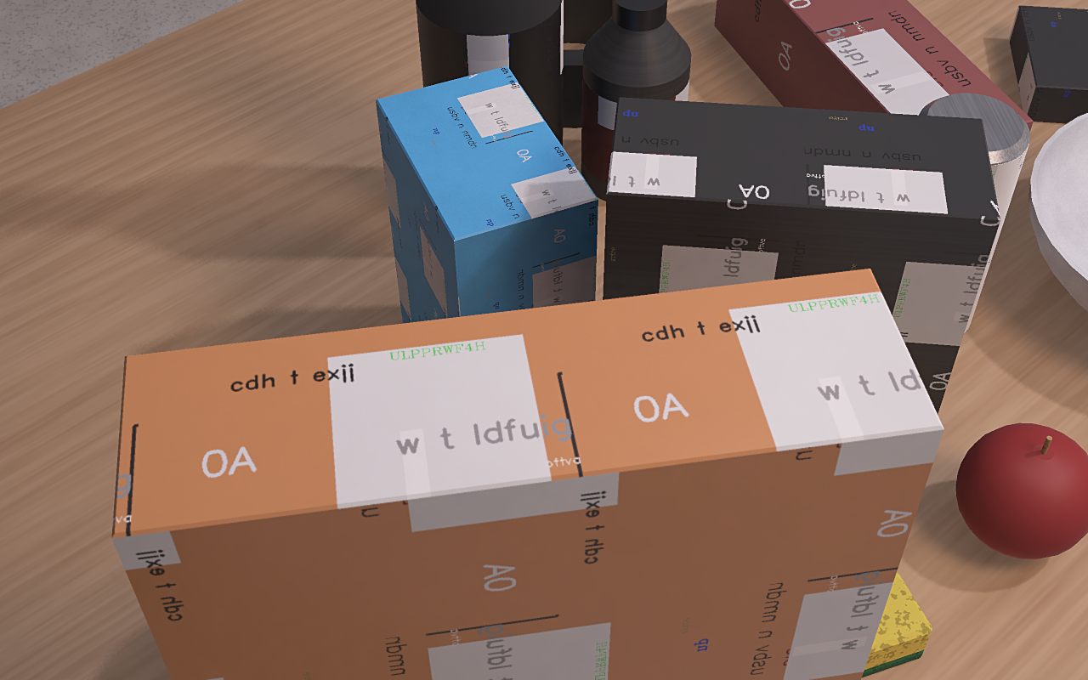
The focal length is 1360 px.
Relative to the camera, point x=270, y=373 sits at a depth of 344 mm.
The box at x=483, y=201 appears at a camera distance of 573 mm.
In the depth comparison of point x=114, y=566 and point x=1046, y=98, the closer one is point x=114, y=566.
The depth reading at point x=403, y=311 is 719 mm.
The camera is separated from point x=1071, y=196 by 780 mm.
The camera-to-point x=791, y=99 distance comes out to 858 mm.
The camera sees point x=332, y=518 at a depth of 318 mm.
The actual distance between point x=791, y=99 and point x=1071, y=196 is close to 180 mm.
